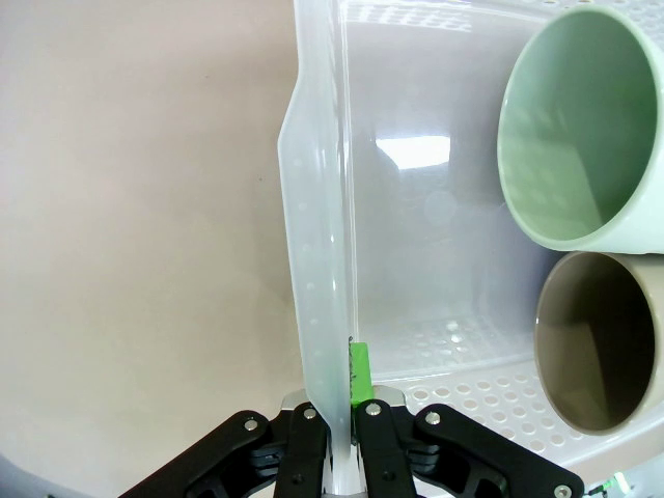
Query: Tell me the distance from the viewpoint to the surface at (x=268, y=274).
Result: 0.185 m
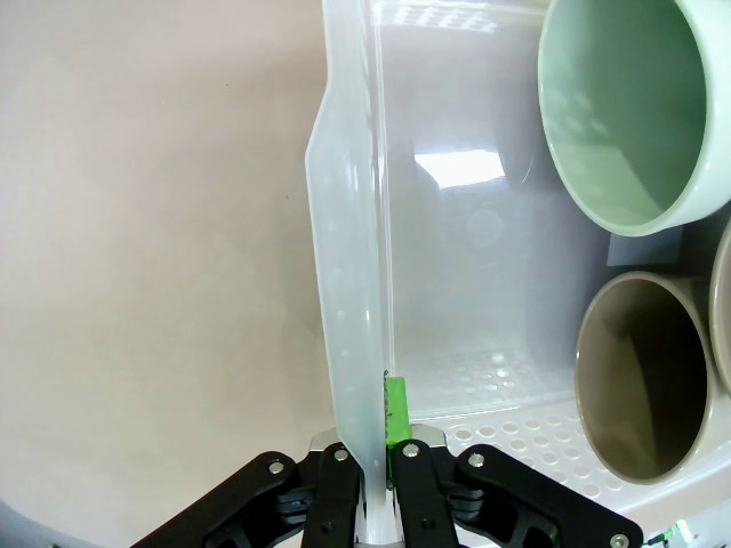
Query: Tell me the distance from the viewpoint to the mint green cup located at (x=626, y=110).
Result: 0.135 m
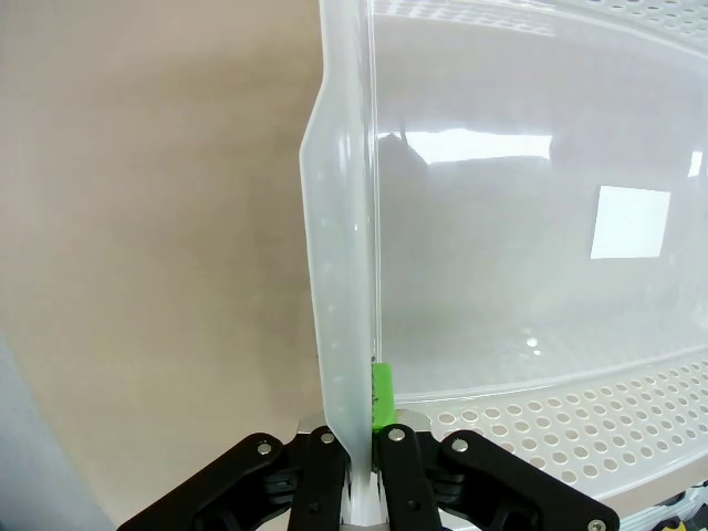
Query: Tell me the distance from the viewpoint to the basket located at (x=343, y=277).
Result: 0.087 m
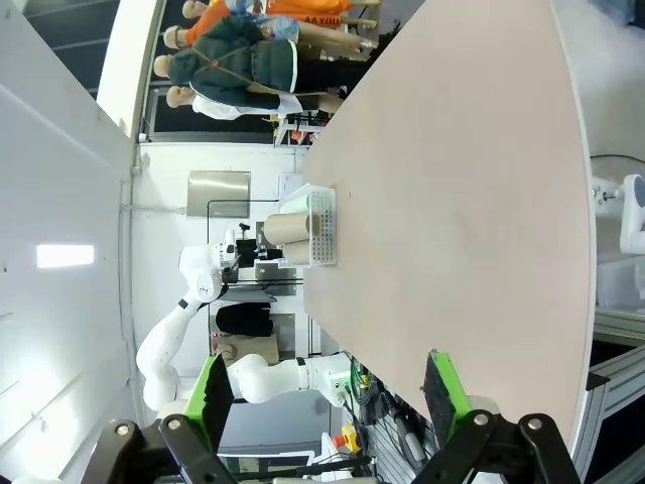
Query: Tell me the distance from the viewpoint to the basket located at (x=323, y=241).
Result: 0.924 m
